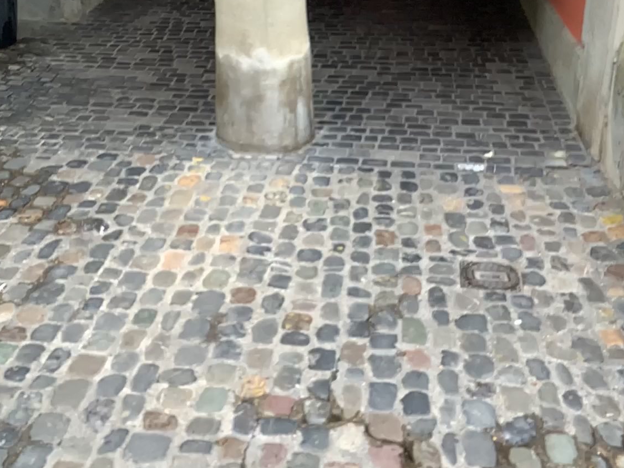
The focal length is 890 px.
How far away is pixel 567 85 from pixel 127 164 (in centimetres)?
217

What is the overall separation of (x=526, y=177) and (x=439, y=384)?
1503 millimetres

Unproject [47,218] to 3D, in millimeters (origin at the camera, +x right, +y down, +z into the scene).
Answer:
(-1008, -60, 3387)

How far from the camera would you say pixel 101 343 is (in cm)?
266

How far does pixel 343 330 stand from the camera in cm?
275

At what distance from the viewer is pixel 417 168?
3835 mm

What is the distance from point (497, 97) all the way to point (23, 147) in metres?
2.34

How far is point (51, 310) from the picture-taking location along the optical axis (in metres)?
2.82

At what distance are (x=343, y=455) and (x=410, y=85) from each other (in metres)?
2.82

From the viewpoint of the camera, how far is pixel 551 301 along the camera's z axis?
9.57 ft

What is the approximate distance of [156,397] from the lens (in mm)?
2442

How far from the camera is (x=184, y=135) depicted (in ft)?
13.5

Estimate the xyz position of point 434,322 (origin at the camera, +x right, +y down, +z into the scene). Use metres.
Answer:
(0.38, 0.28, 2.81)

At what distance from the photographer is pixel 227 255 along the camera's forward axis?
3.15 meters

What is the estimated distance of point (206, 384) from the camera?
8.20 ft

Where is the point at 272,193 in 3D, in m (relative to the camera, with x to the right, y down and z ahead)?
(-0.16, -0.16, 3.61)
